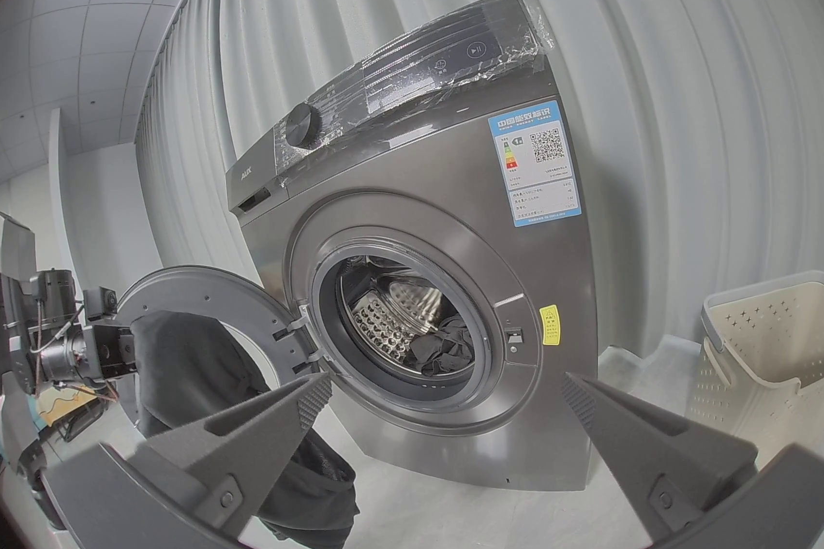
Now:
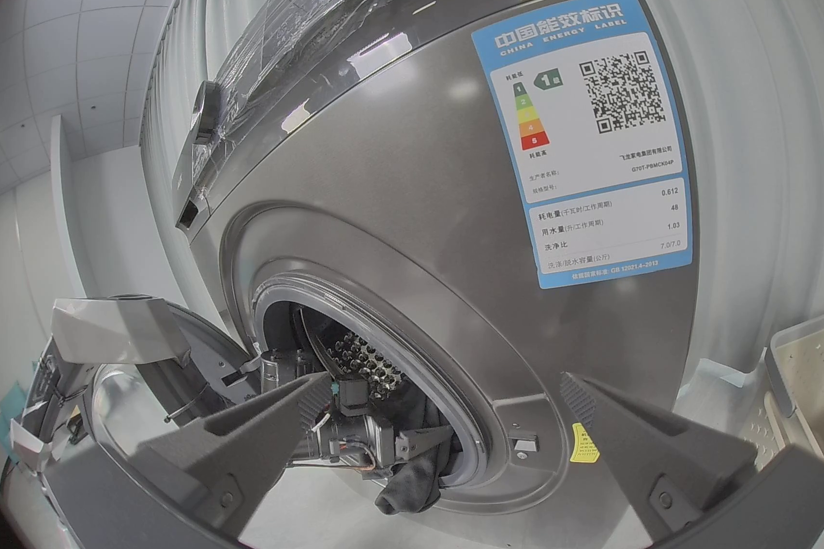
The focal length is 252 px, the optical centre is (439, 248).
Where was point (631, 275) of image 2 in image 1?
[553, 219]
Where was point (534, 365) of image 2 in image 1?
[515, 271]
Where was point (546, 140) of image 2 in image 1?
[515, 165]
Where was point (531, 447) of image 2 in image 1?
[518, 339]
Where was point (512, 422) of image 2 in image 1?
[505, 318]
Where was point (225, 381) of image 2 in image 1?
[274, 337]
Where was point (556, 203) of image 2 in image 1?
[520, 190]
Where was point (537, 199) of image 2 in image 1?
[512, 188]
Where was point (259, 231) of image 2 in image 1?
[342, 209]
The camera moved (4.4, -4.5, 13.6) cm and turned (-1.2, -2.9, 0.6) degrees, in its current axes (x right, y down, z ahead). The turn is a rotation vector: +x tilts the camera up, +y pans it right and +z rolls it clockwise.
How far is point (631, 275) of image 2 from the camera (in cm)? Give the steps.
Same point in image 1: (553, 219)
Lens distortion: too large to triangulate
Depth ≈ 8.7 cm
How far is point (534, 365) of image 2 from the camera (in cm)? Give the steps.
Same point in image 1: (515, 271)
Lens distortion: too large to triangulate
Depth ≈ 12.3 cm
